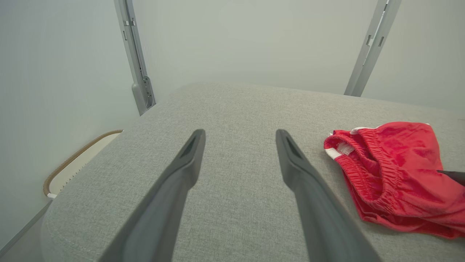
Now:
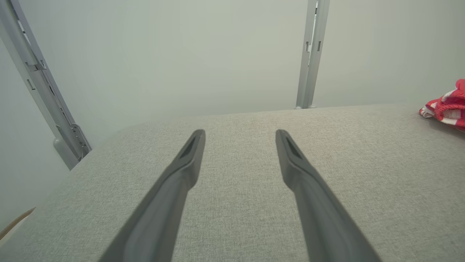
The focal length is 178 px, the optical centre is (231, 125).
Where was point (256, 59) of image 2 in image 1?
[314, 45]
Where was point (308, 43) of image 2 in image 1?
[370, 36]
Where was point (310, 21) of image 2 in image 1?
[378, 15]
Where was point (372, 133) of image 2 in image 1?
hidden
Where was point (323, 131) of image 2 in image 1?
[366, 112]
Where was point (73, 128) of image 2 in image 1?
[145, 79]
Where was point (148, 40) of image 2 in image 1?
[221, 13]
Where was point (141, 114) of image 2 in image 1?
[200, 78]
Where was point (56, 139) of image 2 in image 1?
[134, 84]
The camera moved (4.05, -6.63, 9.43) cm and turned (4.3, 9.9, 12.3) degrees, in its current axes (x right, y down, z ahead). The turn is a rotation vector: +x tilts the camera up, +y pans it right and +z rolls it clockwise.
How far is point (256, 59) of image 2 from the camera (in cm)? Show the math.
In image 1: (314, 45)
Lens distortion: small
With the camera's turn undone = (314, 45) rotated by (-4.3, -9.9, -12.3) degrees = (262, 53)
Parallax in x = 262 - 256 = 6 px, too small to triangulate
Depth by eye ≈ 66.3 cm
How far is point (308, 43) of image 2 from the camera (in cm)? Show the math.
In image 1: (370, 36)
Lens distortion: too large to triangulate
Depth by eye ≈ 64.4 cm
